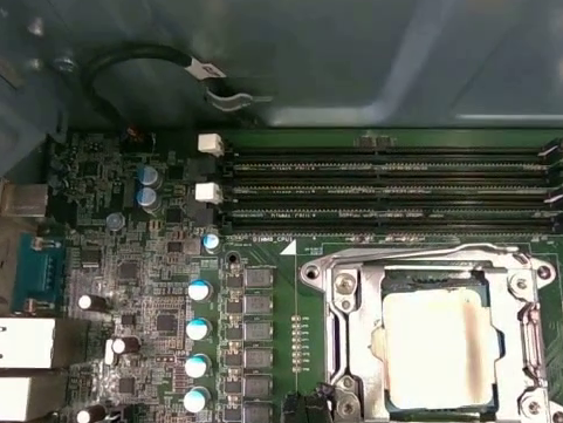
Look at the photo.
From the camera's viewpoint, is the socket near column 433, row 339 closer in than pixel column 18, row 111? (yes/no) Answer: no
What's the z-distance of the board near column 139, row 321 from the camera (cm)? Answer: about 18.5 cm
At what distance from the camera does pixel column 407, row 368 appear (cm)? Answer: about 17.2 cm
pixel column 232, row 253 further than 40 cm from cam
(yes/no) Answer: no
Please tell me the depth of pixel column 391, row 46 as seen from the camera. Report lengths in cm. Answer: about 15.4 cm
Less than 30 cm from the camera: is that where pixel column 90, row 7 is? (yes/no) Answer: yes
